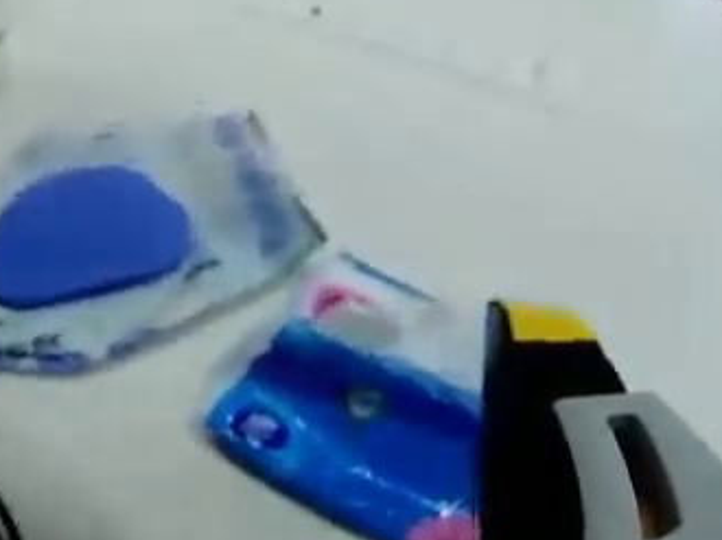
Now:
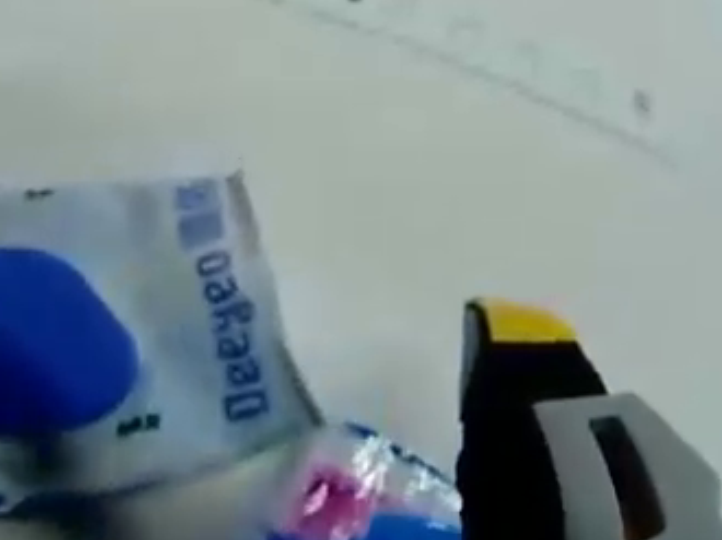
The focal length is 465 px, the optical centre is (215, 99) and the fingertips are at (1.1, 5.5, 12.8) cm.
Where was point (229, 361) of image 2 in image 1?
[260, 219]
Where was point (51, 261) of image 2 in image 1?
[122, 171]
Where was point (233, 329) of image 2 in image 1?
[262, 198]
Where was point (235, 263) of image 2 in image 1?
[257, 161]
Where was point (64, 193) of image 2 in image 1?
[123, 134]
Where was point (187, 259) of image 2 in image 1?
[225, 160]
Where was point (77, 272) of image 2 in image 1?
[144, 175]
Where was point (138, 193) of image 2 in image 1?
[182, 127]
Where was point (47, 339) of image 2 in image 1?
[123, 223]
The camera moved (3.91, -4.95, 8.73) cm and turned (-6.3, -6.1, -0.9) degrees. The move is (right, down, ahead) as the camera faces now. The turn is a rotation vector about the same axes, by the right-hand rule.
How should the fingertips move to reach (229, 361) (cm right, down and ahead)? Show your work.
In image 1: (260, 219)
Lens distortion: too large to triangulate
Depth by eye ≈ 13.0 cm
Right of the camera ≈ 0.4 cm
Down from the camera ≈ 8.3 cm
From the fingertips = (right, down, depth) − fingertips = (0.4, 8.3, 13.0) − (1.1, 5.5, 12.8) = (-0.7, 2.8, 0.2) cm
Between the fingers? no
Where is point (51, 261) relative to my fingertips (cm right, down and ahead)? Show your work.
In image 1: (122, 171)
Lens distortion: too large to triangulate
Depth by eye ≈ 16.0 cm
Right of the camera ≈ -6.2 cm
Down from the camera ≈ 6.1 cm
From the fingertips = (right, down, depth) − fingertips = (-6.2, 6.1, 16.0) − (1.1, 5.5, 12.8) = (-7.3, 0.6, 3.2) cm
Between the fingers? no
